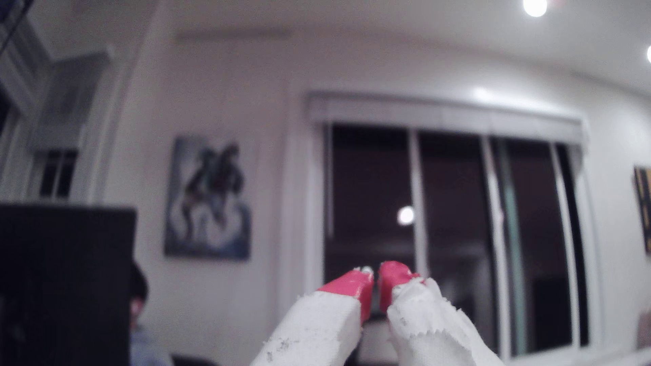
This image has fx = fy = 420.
<question>Please report the distance between the lens and pixel column 573, row 109. Report lengths in m. Reply in plain English.</question>
<answer>About 1.215 meters.</answer>
<question>Find the depth of pixel column 523, row 338. Report lengths in m. Reply in plain English.</question>
<answer>0.982 meters or so.</answer>
<question>Under 0.5 meters from the camera, pixel column 499, row 129? (yes/no)</question>
<answer>no</answer>
<question>Give me the depth of pixel column 504, row 107. Report lengths in m. Reply in plain English.</question>
<answer>1.178 meters, roughly.</answer>
<question>what is distance of pixel column 454, row 70 to the camera
Report lengths in m. Reply in plain English.</question>
<answer>Depth: 1.210 meters.</answer>
<question>Between pixel column 345, row 221 and pixel column 156, row 318, which is further from where the shot was taken? Reply in plain English.</question>
<answer>Pixel column 345, row 221 lies farther out.</answer>
